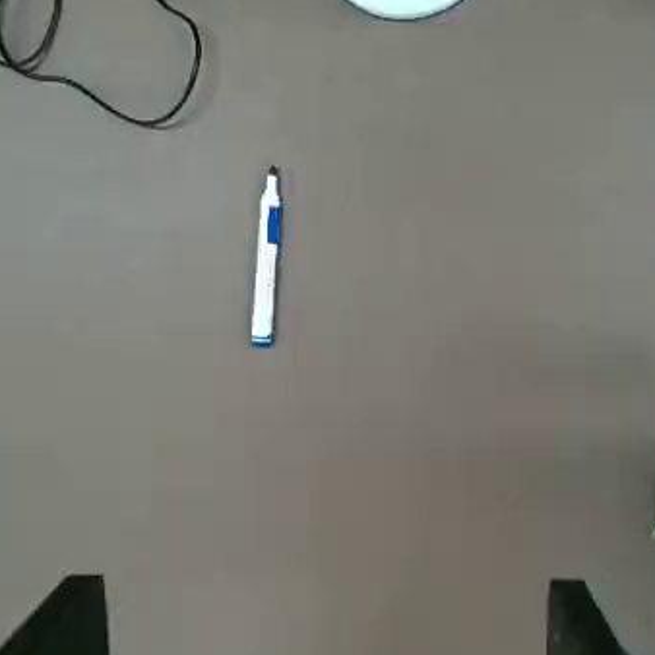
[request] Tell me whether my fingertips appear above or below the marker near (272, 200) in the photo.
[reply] The fingertips appear below the marker near (272, 200) in the photo.
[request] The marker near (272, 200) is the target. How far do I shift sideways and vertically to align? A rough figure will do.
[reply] Roughly 74 millimeters to the left and 107 millimeters up.
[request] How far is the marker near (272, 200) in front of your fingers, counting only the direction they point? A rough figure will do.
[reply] Roughly 428 millimeters ahead of the tips.
